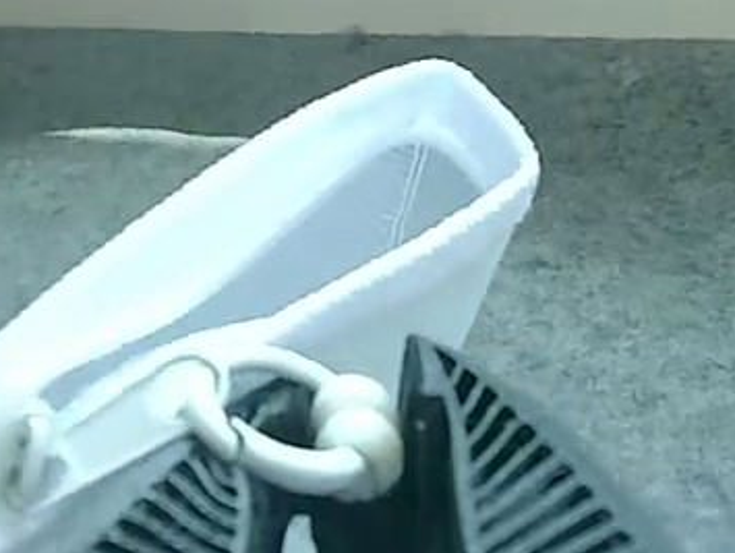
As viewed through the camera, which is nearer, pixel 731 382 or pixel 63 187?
pixel 731 382

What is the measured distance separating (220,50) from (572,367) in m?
0.27

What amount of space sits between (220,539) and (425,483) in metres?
0.03

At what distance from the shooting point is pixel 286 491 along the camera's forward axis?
107 millimetres

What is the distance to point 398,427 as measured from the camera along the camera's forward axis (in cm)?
11.7

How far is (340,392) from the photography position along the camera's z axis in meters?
0.11

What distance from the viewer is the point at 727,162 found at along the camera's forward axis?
34.9 cm

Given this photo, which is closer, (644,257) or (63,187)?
(644,257)

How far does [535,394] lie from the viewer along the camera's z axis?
12.31 inches

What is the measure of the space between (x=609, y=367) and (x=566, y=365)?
15mm

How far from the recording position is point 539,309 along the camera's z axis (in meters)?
0.33

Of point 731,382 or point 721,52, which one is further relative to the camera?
point 721,52

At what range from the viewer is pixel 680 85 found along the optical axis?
37.9 centimetres

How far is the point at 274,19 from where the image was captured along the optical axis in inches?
19.14

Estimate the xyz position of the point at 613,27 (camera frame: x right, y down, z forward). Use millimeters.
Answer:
(119, -120, 436)

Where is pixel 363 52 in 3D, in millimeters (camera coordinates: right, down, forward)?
(-2, -109, 449)

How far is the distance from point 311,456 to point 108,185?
1.158 ft
